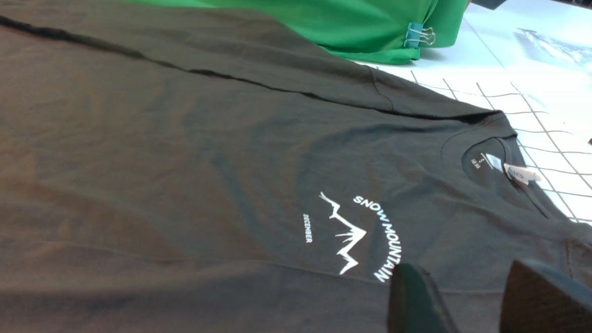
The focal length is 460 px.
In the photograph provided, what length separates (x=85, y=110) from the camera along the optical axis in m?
0.403

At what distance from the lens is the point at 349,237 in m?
0.340

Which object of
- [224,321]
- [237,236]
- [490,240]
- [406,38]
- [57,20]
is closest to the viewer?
[224,321]

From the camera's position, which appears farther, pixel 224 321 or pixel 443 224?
pixel 443 224

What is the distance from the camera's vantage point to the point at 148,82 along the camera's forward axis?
0.465 metres

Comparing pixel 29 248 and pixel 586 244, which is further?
pixel 586 244

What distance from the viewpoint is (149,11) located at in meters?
0.600

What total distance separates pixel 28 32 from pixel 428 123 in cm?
44.4

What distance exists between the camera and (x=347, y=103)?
0.516 m

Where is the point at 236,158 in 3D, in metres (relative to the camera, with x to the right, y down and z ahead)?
(-0.051, -0.007, 0.391)

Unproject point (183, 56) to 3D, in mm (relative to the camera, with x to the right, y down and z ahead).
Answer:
(-128, -125, 528)

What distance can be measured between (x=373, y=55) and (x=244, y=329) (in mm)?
467

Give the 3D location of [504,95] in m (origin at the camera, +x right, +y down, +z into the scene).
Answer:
(0.284, -0.096, 0.626)

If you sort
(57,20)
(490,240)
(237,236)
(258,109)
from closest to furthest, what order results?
1. (237,236)
2. (490,240)
3. (258,109)
4. (57,20)

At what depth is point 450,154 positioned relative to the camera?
1.539 feet

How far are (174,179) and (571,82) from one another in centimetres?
66.3

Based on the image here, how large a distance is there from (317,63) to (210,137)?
22.3 centimetres

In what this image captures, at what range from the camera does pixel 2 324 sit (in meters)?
0.234

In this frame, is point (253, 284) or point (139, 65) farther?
point (139, 65)

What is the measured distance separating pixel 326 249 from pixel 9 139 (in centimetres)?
25.4

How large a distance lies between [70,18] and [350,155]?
0.371 metres

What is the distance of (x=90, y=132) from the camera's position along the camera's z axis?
1.242 ft

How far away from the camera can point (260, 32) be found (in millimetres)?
603
